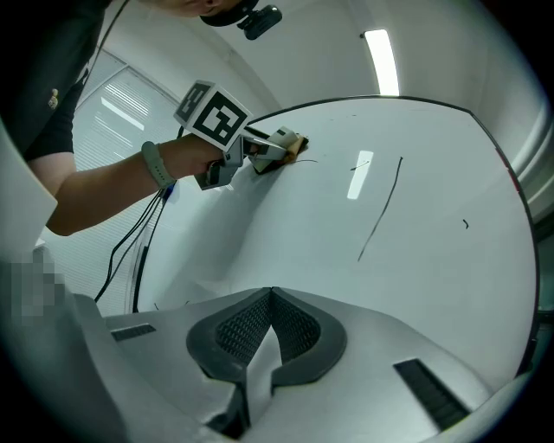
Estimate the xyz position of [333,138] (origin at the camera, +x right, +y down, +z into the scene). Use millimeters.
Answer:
(117, -164, 225)

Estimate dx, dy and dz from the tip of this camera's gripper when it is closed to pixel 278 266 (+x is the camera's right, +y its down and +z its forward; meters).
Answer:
(0.011, 0.014, 0.072)

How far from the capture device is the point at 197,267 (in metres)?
0.25

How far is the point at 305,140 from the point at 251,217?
0.633ft

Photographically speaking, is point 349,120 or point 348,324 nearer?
point 348,324

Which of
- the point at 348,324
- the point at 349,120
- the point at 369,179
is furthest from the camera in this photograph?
the point at 349,120

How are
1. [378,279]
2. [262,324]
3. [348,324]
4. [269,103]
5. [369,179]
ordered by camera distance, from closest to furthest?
[348,324] → [262,324] → [378,279] → [369,179] → [269,103]

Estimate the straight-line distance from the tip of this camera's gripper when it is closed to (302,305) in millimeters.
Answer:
42

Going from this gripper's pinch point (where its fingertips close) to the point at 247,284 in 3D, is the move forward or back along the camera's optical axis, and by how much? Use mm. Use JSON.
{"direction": "forward", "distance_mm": 82}

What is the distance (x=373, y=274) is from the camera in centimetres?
12.2

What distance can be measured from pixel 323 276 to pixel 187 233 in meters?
0.36

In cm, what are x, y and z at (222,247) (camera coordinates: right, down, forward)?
(-10.5, 5.4, 24.3)

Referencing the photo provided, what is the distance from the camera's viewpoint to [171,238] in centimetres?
36.7

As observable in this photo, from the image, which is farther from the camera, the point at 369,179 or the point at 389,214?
the point at 369,179

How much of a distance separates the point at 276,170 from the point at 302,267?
190 millimetres

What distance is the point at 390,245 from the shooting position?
124 mm

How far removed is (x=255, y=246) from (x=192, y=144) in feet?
0.60

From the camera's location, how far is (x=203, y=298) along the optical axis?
0.21m

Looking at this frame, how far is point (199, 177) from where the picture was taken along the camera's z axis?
218 mm

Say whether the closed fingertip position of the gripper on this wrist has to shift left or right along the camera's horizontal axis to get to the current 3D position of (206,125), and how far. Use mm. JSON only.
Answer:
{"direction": "left", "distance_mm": 75}

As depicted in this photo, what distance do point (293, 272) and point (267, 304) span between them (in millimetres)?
80

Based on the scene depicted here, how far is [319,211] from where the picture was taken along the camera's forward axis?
183 millimetres

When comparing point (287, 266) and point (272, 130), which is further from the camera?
point (272, 130)

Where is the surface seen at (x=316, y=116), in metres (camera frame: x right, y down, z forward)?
(0.106, -0.268, 0.279)

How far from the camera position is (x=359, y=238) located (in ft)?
0.48

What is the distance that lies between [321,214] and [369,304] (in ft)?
0.42

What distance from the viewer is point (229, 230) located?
25.0 cm
